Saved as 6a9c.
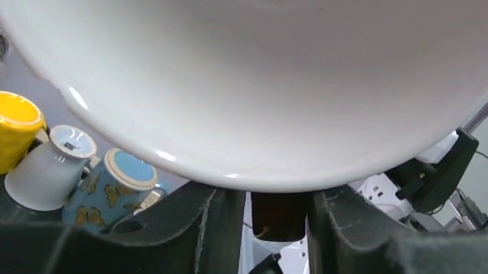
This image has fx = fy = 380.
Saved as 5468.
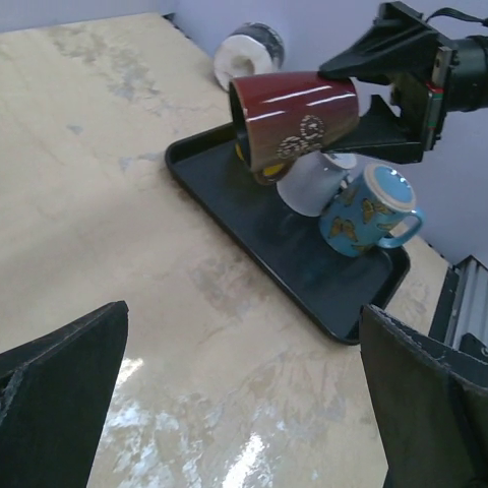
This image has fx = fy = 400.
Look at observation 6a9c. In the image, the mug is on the left.
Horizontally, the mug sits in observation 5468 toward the right.
